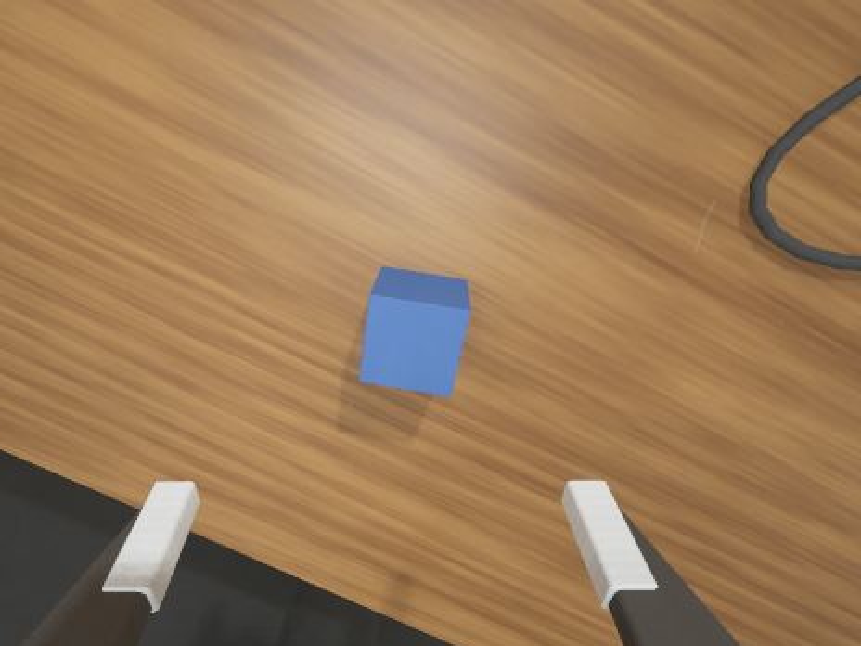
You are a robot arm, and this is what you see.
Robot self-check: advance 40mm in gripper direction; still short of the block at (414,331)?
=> Yep.
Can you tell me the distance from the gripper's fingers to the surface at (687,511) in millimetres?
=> 200mm.
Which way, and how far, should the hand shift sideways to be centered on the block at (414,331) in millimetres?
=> 12mm to the right.
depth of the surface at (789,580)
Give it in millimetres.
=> 253mm.
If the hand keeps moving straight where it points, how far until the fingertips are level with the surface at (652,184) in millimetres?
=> 104mm.
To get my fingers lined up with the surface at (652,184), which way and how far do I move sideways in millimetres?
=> 98mm to the right.
